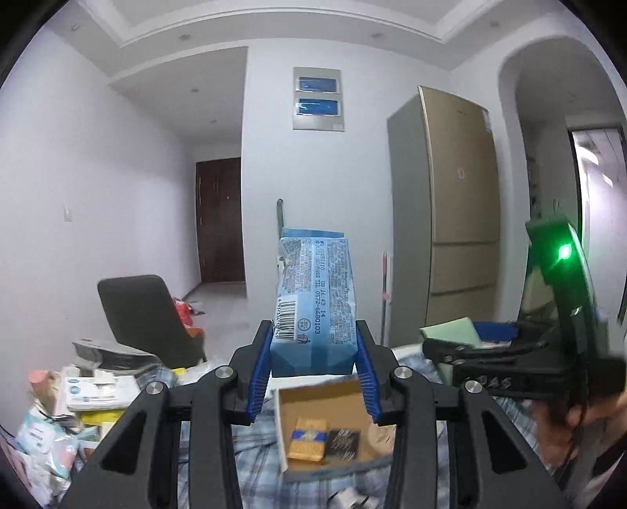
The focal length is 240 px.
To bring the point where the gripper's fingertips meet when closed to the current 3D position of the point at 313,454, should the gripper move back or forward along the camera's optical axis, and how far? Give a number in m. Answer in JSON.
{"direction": "forward", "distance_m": 0.134}

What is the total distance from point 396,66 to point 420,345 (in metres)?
1.92

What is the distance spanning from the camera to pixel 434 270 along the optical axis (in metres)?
1.06

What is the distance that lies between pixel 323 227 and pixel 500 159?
1.35 m

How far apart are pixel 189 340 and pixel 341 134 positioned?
4.738 feet

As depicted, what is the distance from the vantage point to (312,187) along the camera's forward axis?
4.595 ft

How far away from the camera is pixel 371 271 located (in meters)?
1.53

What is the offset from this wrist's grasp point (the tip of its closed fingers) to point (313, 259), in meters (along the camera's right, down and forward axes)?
(0.000, -0.037, 0.005)

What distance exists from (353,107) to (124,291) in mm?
1639

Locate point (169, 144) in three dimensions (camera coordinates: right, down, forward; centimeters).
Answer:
(-194.1, -161.5, 252.8)

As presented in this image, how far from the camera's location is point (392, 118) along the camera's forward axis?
1268 millimetres

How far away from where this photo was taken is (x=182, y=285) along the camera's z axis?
3.18 m

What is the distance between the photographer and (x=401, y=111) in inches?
44.52

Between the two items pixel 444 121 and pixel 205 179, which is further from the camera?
pixel 205 179

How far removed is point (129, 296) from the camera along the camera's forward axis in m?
0.73

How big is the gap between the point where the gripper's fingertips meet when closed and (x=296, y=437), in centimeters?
28.6

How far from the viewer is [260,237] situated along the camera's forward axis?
1.41 m

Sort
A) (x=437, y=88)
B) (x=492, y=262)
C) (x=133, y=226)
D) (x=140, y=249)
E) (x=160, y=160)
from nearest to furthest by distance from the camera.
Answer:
1. (x=492, y=262)
2. (x=437, y=88)
3. (x=133, y=226)
4. (x=140, y=249)
5. (x=160, y=160)

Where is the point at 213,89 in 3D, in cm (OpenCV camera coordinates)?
(-99.3, -173.3, 177.1)

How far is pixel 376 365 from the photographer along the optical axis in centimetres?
8.1

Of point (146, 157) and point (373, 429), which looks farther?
point (146, 157)

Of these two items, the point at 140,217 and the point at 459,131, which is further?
the point at 140,217

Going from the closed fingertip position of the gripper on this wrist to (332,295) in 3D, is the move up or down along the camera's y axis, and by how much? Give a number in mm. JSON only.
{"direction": "up", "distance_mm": 19}

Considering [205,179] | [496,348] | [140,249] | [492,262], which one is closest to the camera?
[496,348]

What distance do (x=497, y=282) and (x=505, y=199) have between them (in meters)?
0.57

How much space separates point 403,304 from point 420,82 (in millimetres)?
1700

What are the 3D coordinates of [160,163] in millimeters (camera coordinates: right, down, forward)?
(-1907, -1251, 2361)
